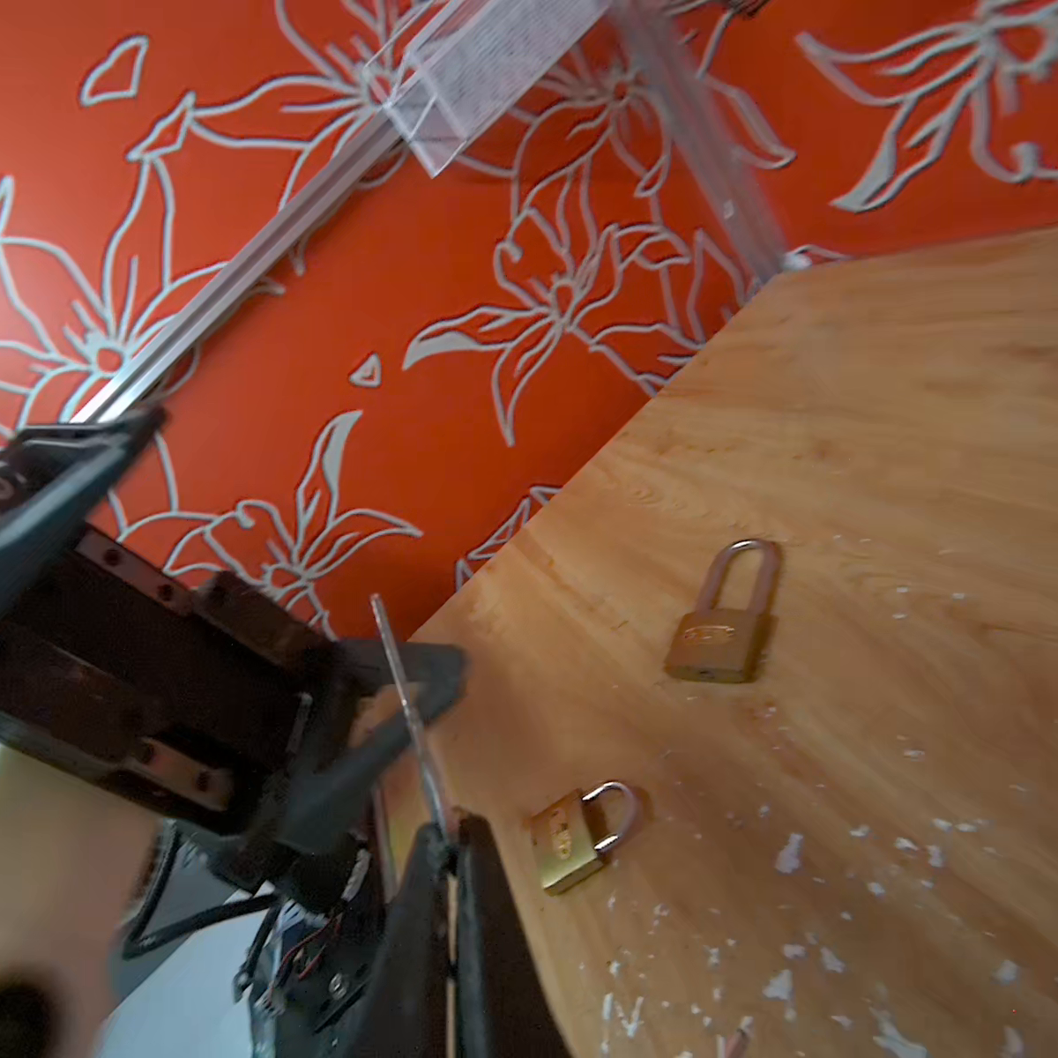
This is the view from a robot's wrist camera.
The padlock measures 56 mm across.
The camera's distance to the padlock comes out to 399 mm.
